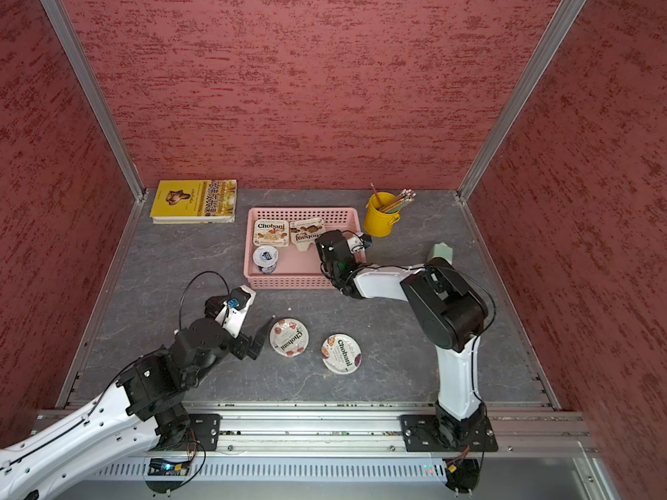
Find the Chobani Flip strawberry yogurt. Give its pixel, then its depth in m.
(266, 232), 1.062 m
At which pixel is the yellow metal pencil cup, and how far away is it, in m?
(378, 223), 1.061 m
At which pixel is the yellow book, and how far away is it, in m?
(175, 201), 1.151 m
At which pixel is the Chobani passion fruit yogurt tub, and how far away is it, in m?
(342, 353), 0.818 m
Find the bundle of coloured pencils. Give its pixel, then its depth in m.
(405, 197), 0.992 m
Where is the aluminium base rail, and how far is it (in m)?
(250, 432), 0.769 m
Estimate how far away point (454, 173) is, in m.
1.21
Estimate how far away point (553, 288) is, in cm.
86.0
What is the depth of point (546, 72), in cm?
88.6
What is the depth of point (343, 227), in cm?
111.4
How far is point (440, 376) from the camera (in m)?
0.63
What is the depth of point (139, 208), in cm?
122.4
